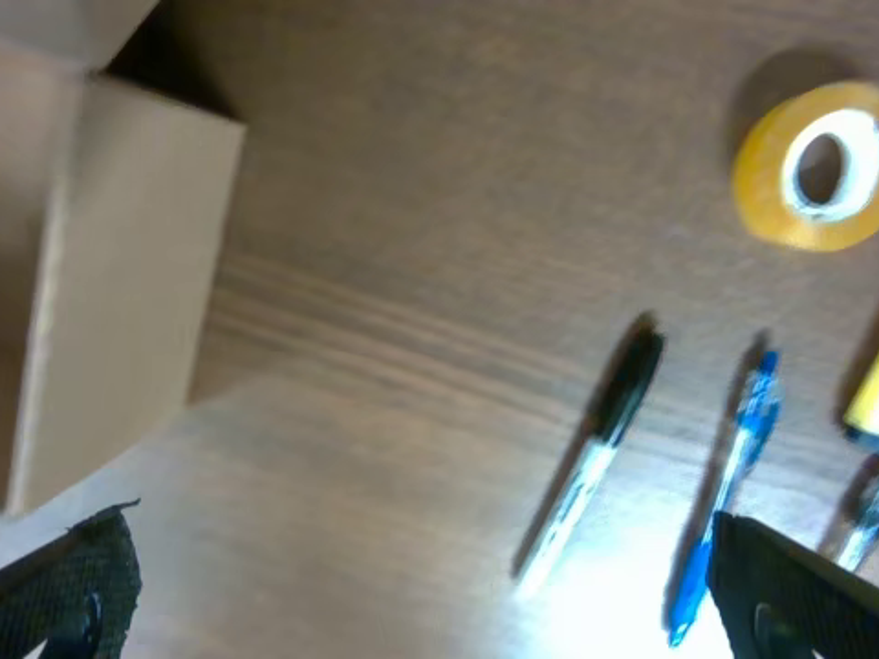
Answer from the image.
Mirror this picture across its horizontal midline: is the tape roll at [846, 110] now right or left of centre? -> right
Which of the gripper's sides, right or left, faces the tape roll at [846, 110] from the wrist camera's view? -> right
